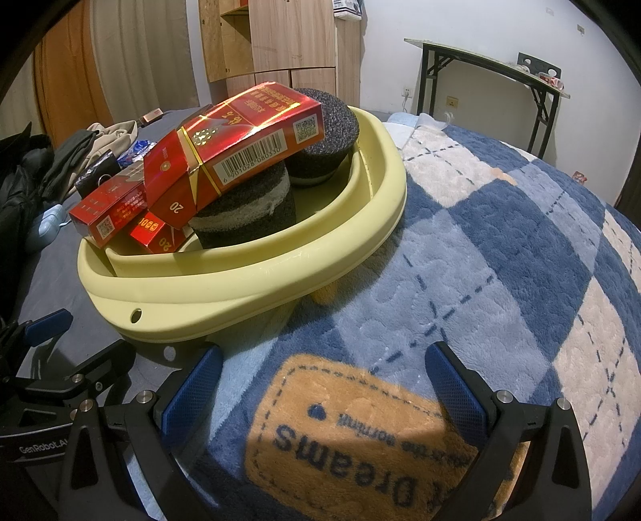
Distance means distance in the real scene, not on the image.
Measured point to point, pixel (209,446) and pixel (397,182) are 7 inches apart.
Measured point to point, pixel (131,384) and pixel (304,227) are 5 inches apart.
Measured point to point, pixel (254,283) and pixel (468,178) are 8 inches apart.
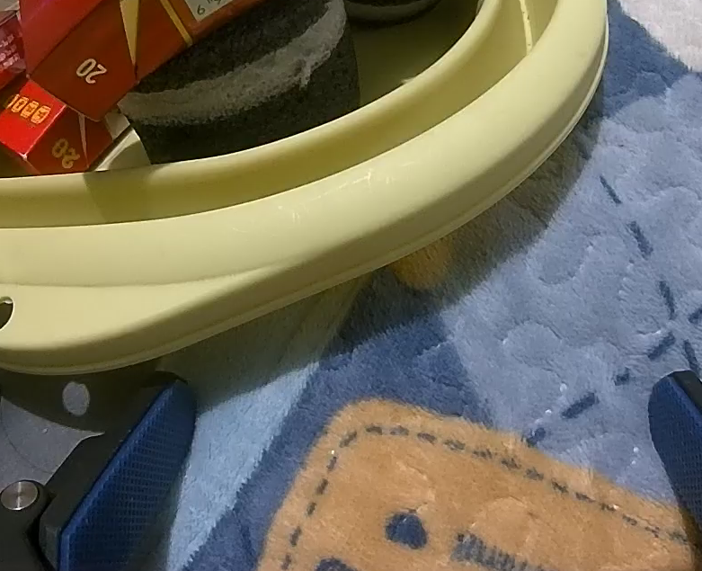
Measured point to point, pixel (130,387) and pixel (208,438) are 1 inch apart.
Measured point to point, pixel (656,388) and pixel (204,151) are 5 inches apart.
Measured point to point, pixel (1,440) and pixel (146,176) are 3 inches apart.
